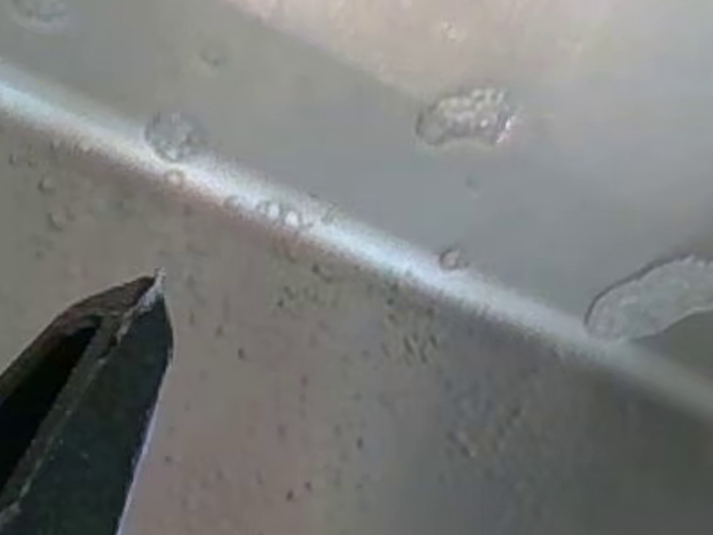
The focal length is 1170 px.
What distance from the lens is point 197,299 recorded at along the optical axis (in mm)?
309

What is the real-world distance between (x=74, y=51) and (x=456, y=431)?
5.51 inches

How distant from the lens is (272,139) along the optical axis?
13.18 inches

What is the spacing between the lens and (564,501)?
0.33 m

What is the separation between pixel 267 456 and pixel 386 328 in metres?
0.07

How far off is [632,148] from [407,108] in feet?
0.24

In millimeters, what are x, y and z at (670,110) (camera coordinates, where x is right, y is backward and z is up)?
(96, -355, 47)

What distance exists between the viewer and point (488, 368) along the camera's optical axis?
353 mm

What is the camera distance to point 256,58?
32.4cm

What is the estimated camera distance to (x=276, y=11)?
0.32 metres

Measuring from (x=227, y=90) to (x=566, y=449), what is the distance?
141 millimetres

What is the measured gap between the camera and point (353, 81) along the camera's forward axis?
33.1cm

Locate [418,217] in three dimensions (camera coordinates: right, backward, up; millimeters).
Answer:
(20, -355, 14)

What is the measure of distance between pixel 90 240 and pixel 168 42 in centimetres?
5.6

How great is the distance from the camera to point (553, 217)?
0.36m

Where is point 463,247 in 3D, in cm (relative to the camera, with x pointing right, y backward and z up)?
(3.4, -36.3, 0.6)

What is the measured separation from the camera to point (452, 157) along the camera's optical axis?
0.35 metres
